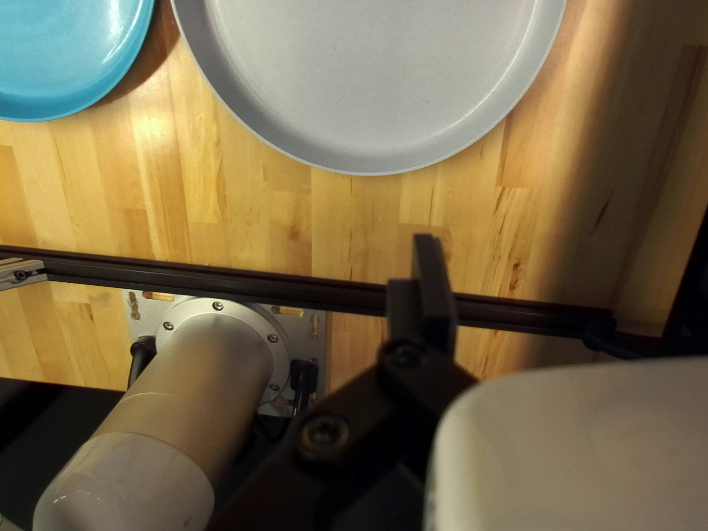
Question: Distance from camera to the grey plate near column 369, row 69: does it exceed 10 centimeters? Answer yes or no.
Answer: yes

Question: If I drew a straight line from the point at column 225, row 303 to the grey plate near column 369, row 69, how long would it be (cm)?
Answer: The 3D distance between the point at column 225, row 303 and the grey plate near column 369, row 69 comes to 23.2 centimeters.

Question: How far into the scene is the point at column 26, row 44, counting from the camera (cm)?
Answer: The point at column 26, row 44 appears at a camera distance of 39.0 centimeters.

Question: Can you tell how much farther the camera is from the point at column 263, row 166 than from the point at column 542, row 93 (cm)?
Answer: Seen from the camera, the point at column 263, row 166 lies further off than the point at column 542, row 93 by about 5.6 centimeters.

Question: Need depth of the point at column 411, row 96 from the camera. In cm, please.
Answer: The z-distance from the camera to the point at column 411, row 96 is 36.5 centimeters.

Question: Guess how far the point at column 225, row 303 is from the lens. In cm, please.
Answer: The camera sees the point at column 225, row 303 at a depth of 46.2 centimeters.

